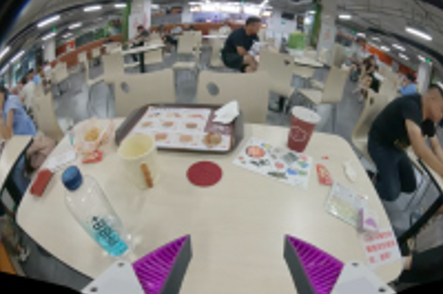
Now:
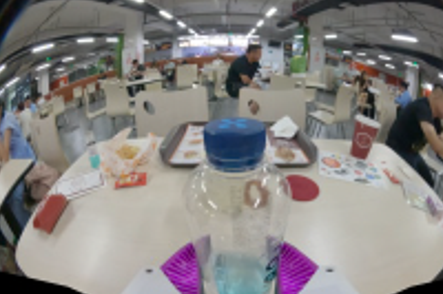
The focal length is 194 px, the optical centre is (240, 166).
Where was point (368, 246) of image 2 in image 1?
[237, 240]
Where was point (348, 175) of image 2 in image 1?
[265, 167]
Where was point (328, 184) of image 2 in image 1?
[235, 174]
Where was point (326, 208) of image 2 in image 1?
[217, 196]
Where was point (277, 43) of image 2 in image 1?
[291, 15]
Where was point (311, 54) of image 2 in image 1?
[321, 30]
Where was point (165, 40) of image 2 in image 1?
[175, 5]
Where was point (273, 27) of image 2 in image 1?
[287, 0]
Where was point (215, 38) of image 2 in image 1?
[227, 5]
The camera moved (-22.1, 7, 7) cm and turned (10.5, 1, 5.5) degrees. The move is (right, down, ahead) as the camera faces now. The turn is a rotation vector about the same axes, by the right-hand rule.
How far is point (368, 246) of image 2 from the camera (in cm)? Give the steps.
In image 1: (237, 240)
Lens distortion: too large to triangulate
Depth: about 26.2 cm
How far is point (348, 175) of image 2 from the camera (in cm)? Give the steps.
In image 1: (265, 167)
Lens distortion: too large to triangulate
Depth: about 44.9 cm
